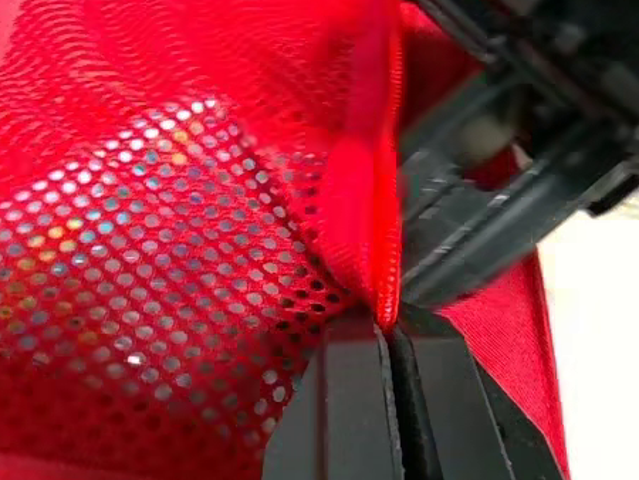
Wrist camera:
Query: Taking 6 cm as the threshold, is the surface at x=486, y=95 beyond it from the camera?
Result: Yes.
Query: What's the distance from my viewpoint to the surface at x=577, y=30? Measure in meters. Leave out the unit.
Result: 0.103
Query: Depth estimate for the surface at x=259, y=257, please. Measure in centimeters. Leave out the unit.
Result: 11.0
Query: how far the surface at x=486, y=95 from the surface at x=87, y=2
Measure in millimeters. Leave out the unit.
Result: 111
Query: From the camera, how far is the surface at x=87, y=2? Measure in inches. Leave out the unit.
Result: 6.2
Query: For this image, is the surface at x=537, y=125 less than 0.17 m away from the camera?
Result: Yes.
